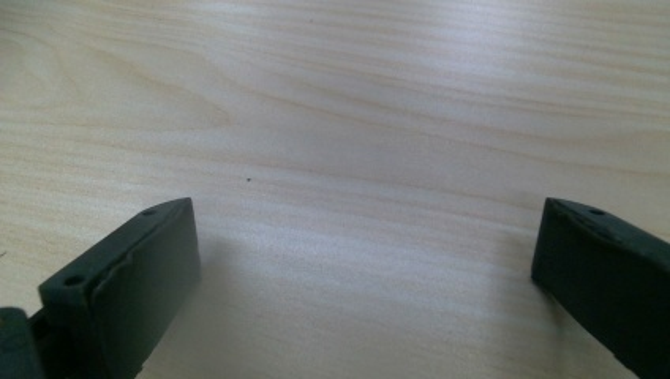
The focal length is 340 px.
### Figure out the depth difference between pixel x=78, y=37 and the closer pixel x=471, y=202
Approx. 3.3 cm.

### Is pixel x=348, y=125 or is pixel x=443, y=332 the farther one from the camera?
Pixel x=348, y=125.

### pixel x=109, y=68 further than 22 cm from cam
No.

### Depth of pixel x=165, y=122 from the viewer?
Approx. 11.9 cm.

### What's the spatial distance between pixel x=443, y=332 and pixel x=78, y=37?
Approx. 17.3 cm.

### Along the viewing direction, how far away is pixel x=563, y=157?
Approx. 11.3 cm.

